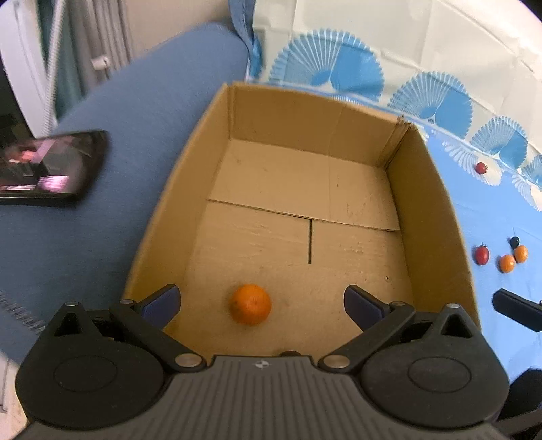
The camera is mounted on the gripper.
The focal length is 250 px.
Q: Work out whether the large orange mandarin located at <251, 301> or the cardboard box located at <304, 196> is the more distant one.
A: The cardboard box.
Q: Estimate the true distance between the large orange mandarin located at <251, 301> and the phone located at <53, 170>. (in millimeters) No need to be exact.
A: 207 millimeters.
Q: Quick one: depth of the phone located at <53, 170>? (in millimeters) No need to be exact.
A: 146 millimeters.
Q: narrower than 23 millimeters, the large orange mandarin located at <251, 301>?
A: No.
